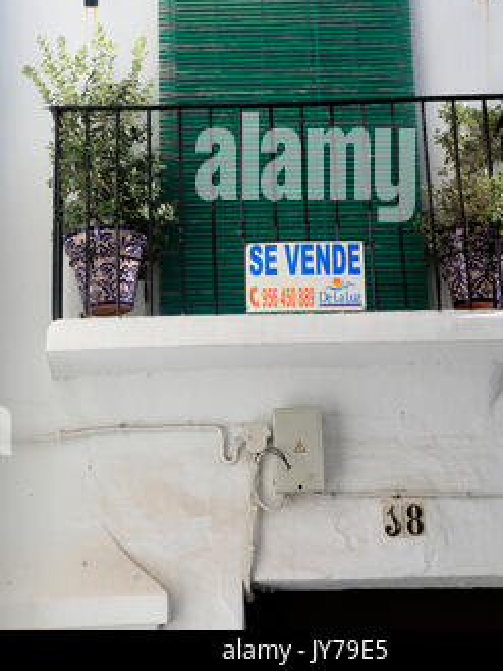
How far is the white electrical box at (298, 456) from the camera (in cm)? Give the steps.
Endpoints: (296, 406), (300, 492)
Actual size ~ 35.4 cm
Apparent size = sqrt((300 - 296)**2 + (492 - 406)**2) = 86 px
Focal length ~ 1360 px
Distance from the camera = focal length * actual size / apparent size = 1360 * 35.4 / 86 = 559.8 cm
